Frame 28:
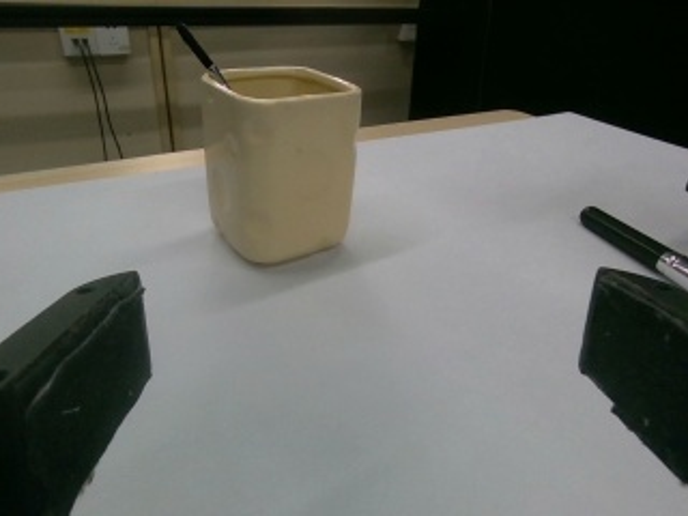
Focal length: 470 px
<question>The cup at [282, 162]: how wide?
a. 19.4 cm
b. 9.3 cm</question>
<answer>b.</answer>
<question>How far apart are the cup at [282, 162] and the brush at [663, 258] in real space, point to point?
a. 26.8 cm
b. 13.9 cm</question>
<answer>a.</answer>
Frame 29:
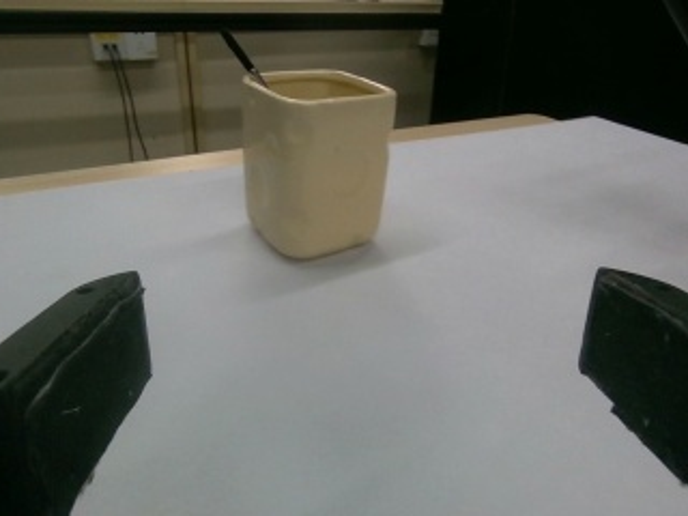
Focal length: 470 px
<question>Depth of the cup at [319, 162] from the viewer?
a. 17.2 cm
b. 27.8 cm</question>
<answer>b.</answer>
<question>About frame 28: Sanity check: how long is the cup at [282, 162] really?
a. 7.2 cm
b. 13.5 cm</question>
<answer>b.</answer>
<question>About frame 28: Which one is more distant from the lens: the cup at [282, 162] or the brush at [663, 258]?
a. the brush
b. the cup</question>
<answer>a.</answer>
